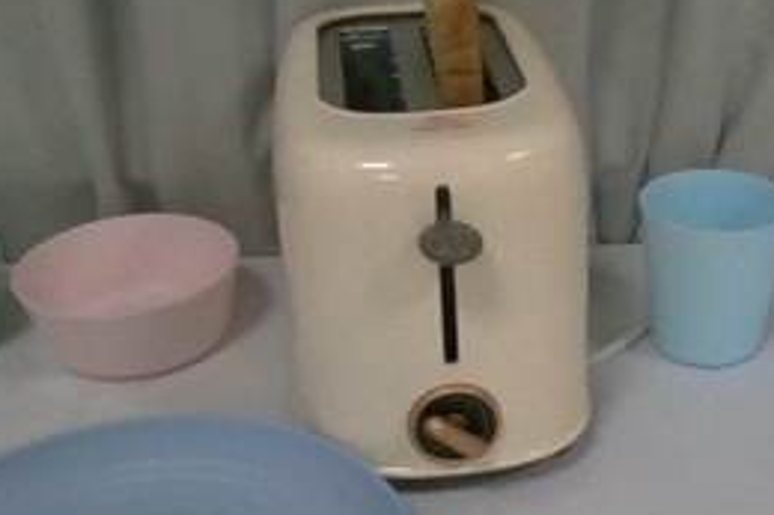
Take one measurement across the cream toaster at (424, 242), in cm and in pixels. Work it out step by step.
Real span ~ 12.8 cm
Edges: (281, 242), (587, 242)
Span in pixels = 587 - 281 = 306 px
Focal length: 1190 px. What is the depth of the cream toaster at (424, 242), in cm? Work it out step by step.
Depth = focal length * real span / span in pixels = 1190 * 12.8 / 306 = 49.8 cm
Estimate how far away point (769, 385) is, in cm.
60.0
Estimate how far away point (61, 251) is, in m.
0.659
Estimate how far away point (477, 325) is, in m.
0.487
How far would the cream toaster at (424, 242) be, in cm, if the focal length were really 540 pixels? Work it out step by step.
Depth = focal length * real span / span in pixels = 540 * 12.8 / 306 = 22.6 cm
